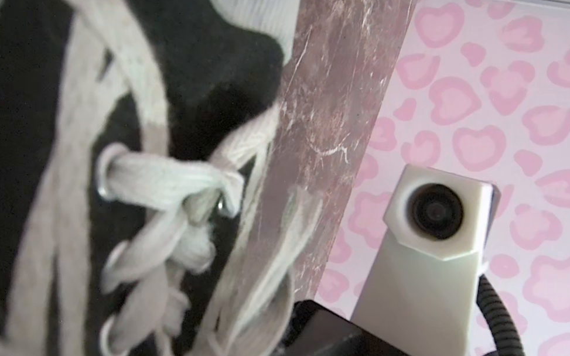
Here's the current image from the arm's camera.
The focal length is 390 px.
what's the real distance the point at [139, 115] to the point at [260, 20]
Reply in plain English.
Straight-line distance, the point at [139, 115] to the point at [260, 20]: 3.9 centimetres.
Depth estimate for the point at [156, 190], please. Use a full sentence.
In this image, the depth of the point at [156, 190] is roughly 6.4 centimetres.
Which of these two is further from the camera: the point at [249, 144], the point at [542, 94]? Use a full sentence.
Of the point at [249, 144] and the point at [542, 94], the one farther from the camera is the point at [542, 94].
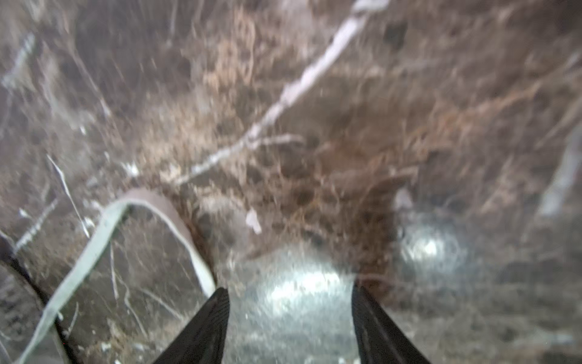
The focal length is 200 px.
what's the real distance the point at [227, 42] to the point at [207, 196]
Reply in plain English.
Straight-line distance, the point at [227, 42] to the point at [207, 196]: 6.8 centimetres.
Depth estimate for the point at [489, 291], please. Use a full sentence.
In this image, the depth of the point at [489, 291] is roughly 8.1 centimetres.
